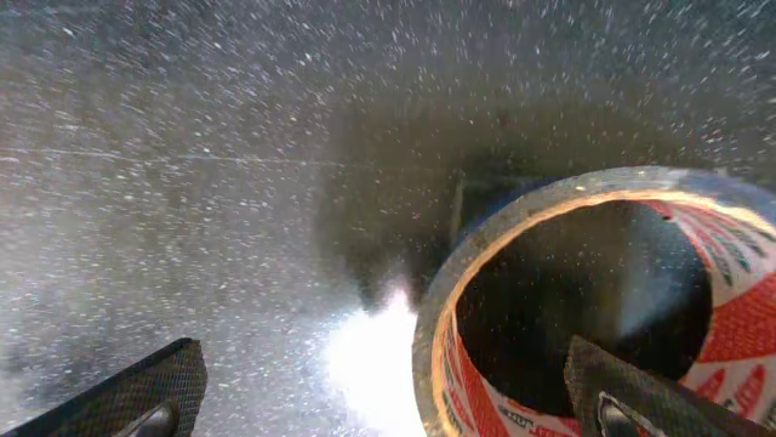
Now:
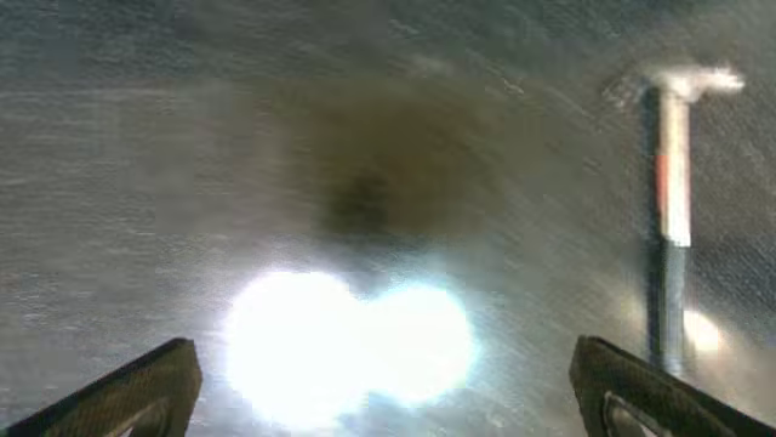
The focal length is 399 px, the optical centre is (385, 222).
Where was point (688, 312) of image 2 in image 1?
out of view
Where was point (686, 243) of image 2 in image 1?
out of view
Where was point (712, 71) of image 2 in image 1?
out of view
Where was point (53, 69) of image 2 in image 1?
[348, 129]
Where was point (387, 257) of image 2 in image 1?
out of view
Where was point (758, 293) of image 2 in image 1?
out of view
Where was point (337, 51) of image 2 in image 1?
out of view
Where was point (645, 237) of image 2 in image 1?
out of view
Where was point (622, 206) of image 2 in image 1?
out of view
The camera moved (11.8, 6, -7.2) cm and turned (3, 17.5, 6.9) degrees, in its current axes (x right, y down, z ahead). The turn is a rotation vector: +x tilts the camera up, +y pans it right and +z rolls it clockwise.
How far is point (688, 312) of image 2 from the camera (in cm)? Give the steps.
Match in image 1: out of view, so can't triangulate
Estimated depth ≈ 23.6 cm
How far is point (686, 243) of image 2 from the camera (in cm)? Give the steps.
Match in image 1: out of view, so can't triangulate
Estimated depth ≈ 23.4 cm
